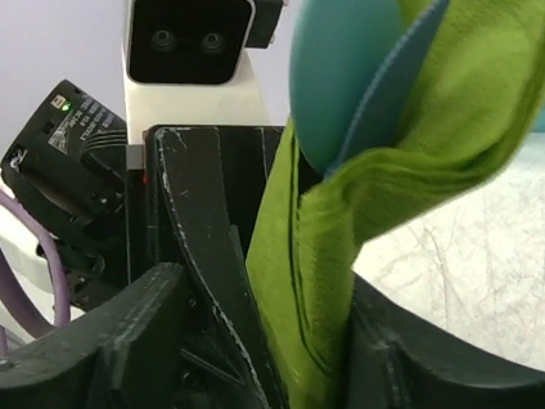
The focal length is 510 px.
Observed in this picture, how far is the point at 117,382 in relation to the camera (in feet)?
0.302

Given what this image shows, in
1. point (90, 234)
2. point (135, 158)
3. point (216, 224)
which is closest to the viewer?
point (216, 224)

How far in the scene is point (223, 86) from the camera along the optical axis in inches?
7.85

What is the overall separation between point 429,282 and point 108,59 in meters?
0.473

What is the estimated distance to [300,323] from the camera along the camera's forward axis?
11.5 centimetres

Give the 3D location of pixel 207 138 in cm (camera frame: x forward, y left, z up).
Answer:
(17.3, 2.2, 2.3)

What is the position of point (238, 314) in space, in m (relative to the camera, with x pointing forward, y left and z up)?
(0.147, 0.010, -0.032)

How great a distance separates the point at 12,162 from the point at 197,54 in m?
0.115

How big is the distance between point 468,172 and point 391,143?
0.018 m

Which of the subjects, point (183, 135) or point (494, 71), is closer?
point (494, 71)

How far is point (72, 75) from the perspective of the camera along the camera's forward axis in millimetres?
634

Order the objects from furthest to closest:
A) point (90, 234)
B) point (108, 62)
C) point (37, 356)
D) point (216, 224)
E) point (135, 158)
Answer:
point (108, 62)
point (90, 234)
point (135, 158)
point (216, 224)
point (37, 356)

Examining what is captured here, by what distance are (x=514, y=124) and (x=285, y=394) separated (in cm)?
8.8

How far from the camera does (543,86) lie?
81 mm

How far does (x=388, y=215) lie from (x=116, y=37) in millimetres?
615

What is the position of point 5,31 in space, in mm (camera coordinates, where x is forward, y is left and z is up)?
(589, 320, 207)

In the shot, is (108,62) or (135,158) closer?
(135,158)

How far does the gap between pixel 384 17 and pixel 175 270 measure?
0.300 ft

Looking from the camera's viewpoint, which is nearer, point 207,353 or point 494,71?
point 494,71

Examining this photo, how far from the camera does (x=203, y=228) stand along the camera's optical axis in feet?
0.528

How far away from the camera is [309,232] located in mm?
101

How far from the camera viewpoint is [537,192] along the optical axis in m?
0.456

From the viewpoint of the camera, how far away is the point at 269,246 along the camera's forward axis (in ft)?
0.425
